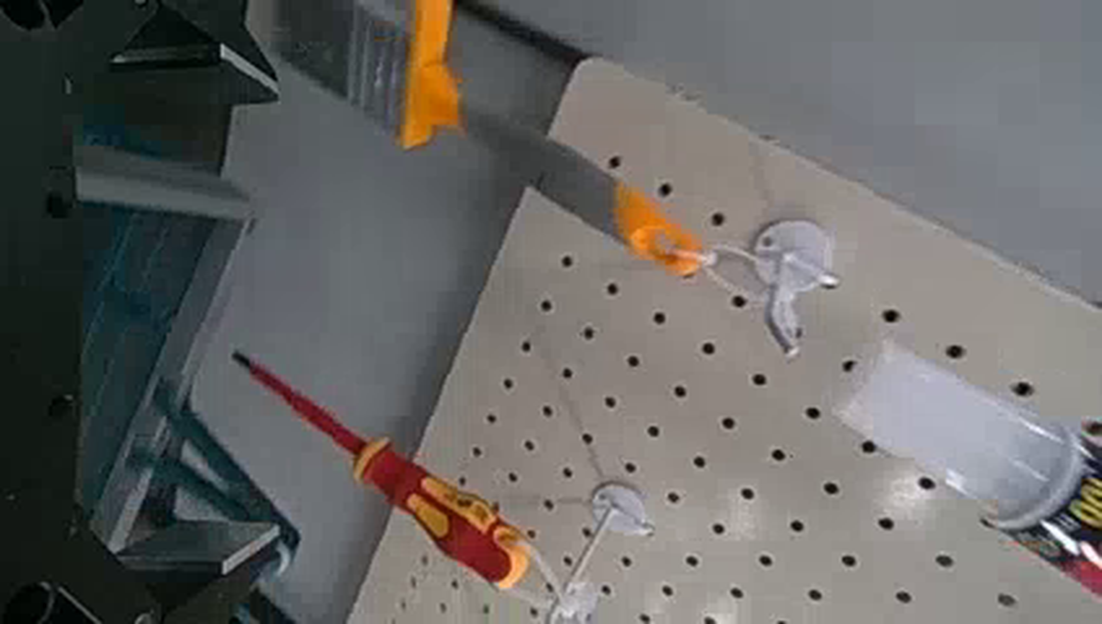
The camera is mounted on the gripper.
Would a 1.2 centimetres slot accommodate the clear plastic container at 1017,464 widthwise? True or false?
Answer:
False.
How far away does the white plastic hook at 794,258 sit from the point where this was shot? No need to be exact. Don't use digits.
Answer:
Twenty-five centimetres.
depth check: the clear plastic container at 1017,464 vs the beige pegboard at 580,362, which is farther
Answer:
The beige pegboard.
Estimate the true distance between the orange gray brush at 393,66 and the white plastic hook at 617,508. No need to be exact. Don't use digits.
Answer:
Twenty-six centimetres.
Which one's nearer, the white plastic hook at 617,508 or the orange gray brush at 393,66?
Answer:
The orange gray brush.
